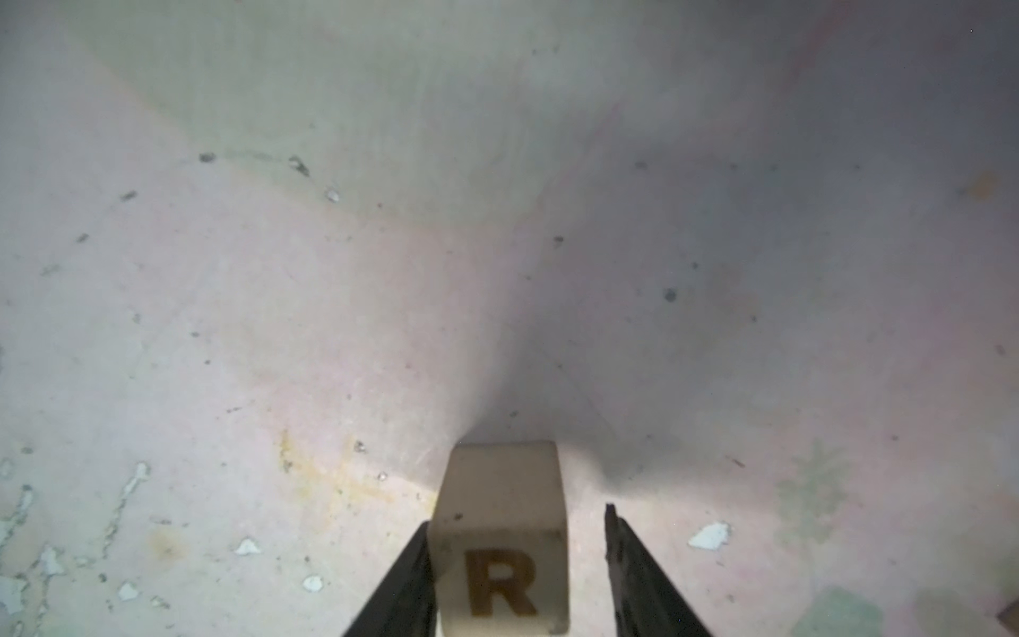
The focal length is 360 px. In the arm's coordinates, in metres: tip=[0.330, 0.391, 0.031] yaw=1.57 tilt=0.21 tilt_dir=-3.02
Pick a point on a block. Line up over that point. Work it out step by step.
Block: at (497, 527)
Spot straight below the gripper: (530, 532)
Offset right in the picture ≈ -0.007 m
Offset up in the picture ≈ 0.016 m
Picture right, in the arm's axes = (cos(yaw), sin(yaw)) = (cos(1.57), sin(1.57)) = (0.001, 1.000)
Picture up, in the arm's axes = (-sin(yaw), cos(yaw)) = (-1.000, 0.001)
Move = offset right × picture right + offset up × picture up = -0.007 × (0.001, 1.000) + 0.016 × (-1.000, 0.001) = (-0.016, -0.007) m
Target = tip + move = (0.330, 0.391) + (-0.016, -0.007) = (0.314, 0.384) m
Distance to move = √((-0.016)² + (-0.007)²) = 0.017 m
Lined up before moving (within 0.02 m)? 0.017 < 0.02, so yes
